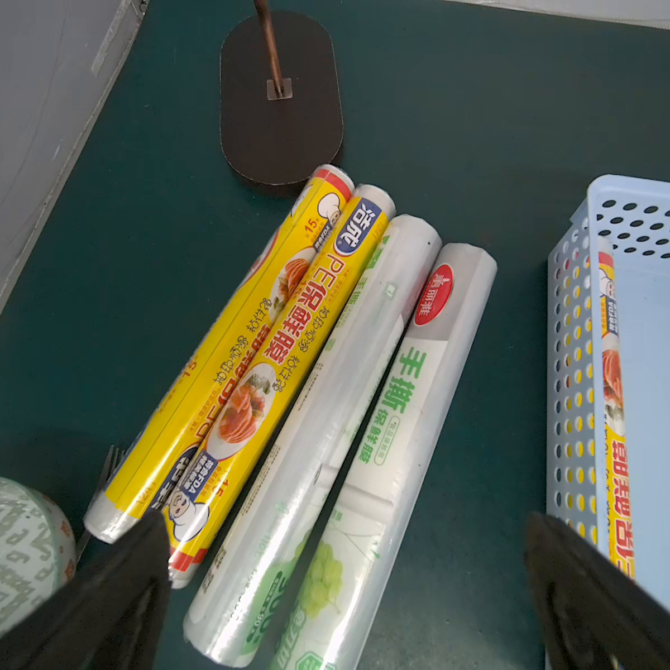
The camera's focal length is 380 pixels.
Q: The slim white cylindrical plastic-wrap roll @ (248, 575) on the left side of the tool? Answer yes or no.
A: Yes
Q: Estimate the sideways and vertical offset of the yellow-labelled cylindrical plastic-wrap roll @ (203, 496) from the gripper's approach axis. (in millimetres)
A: 96 millimetres to the left; 115 millimetres down
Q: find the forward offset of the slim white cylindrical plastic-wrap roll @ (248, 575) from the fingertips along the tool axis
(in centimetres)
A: 7.4 centimetres
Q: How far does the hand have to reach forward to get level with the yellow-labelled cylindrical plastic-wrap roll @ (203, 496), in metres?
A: 0.108 metres
